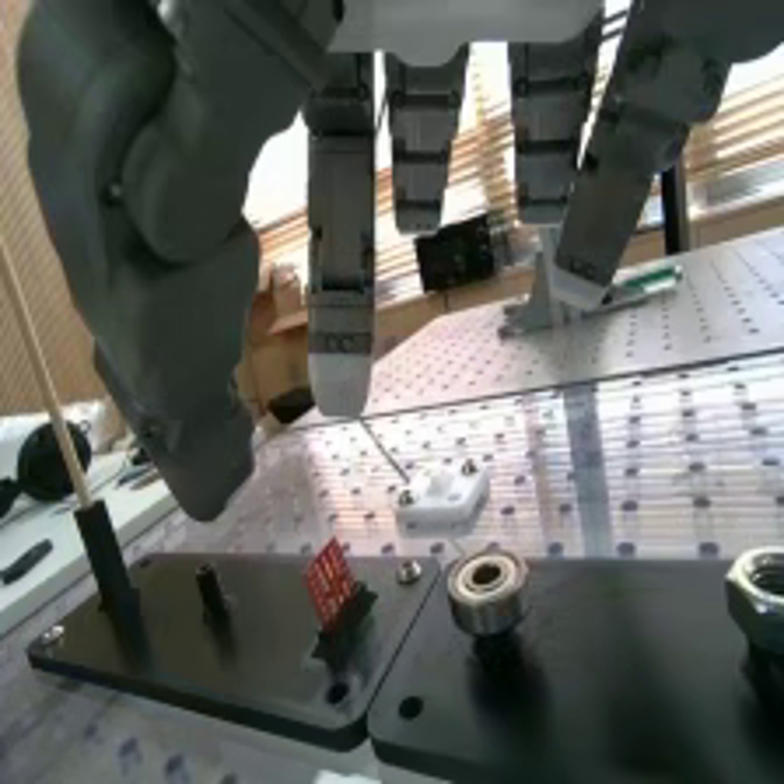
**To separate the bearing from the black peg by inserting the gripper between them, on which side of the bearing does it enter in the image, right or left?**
left

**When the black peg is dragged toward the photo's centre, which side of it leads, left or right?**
right

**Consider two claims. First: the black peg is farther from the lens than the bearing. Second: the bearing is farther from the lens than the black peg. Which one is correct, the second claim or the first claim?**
the first claim

